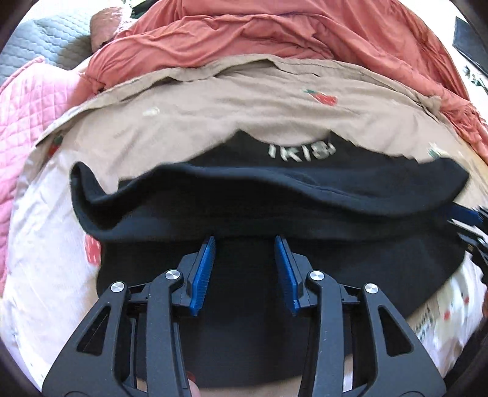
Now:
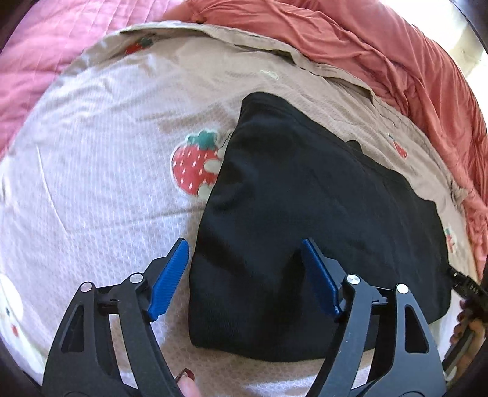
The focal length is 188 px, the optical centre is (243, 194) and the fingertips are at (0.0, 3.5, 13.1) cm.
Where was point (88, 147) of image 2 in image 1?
[44, 252]
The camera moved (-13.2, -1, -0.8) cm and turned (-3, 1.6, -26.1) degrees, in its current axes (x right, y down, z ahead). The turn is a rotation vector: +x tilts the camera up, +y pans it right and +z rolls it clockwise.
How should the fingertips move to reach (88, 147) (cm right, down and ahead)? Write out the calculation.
Match in image 1: (44, 252)
Lens distortion: too large to triangulate
Depth ≈ 13.8 cm
Right of the camera ≈ -15.7 cm
Down from the camera ≈ -4.8 cm
Offset = (right, down, depth) − fingertips = (-15.7, -4.8, 13.8) − (0.0, 3.5, 13.1) = (-15.7, -8.3, 0.7) cm
Between the fingers? no
